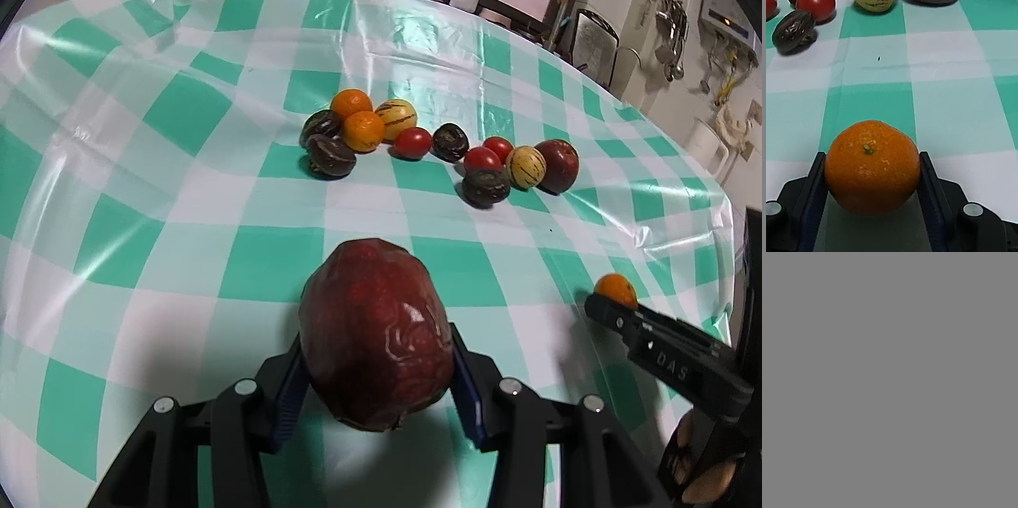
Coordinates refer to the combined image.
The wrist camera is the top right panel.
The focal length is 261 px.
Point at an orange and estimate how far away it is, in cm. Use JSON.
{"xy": [872, 166], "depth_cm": 9.4}
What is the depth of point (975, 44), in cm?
18.9
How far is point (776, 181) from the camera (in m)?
0.14
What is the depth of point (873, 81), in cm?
17.7
